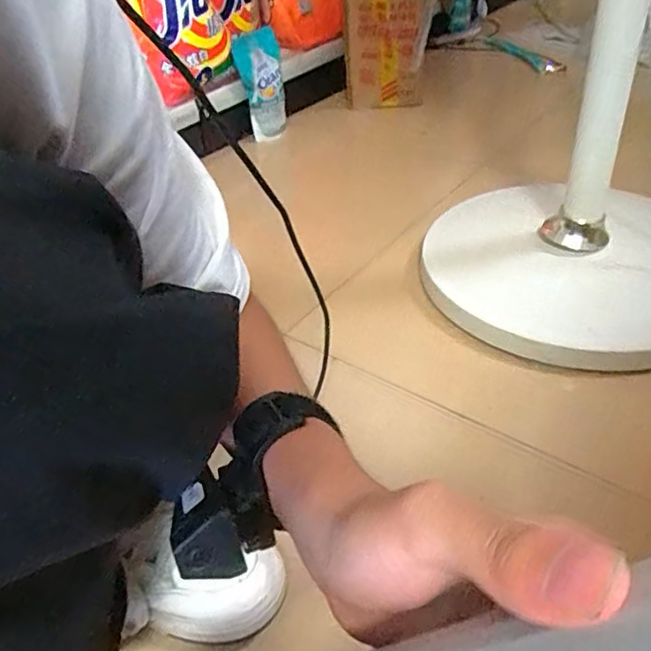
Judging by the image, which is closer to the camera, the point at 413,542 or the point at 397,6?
the point at 413,542

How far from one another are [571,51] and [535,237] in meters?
1.21

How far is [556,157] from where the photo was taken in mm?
1609

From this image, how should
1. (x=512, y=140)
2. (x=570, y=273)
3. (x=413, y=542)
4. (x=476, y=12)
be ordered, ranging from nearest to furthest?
(x=413, y=542) → (x=570, y=273) → (x=512, y=140) → (x=476, y=12)

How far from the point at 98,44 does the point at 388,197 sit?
1.12 metres

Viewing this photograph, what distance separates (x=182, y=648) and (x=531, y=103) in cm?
168.3

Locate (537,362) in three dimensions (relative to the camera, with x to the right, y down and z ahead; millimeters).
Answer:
(261, 45, 720)

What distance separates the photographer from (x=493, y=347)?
74.3 centimetres

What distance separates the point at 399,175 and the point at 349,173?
0.12m

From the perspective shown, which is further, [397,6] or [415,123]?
[415,123]

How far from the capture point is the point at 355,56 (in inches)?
58.46

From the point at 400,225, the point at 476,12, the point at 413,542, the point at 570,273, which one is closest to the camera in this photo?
the point at 413,542

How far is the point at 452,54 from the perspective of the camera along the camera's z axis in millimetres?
1900

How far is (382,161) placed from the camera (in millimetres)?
1391

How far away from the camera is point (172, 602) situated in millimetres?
462

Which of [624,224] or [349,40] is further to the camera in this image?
[349,40]

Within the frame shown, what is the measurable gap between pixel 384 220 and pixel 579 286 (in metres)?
0.50

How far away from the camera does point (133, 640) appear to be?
0.48 m

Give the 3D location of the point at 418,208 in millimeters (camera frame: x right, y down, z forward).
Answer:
(199, -250, 1253)

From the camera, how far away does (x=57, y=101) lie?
20.8cm

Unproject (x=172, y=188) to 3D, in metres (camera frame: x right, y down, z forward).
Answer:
(-0.078, -0.070, 0.297)

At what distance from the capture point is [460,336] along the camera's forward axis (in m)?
0.77

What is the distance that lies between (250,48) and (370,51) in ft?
1.00
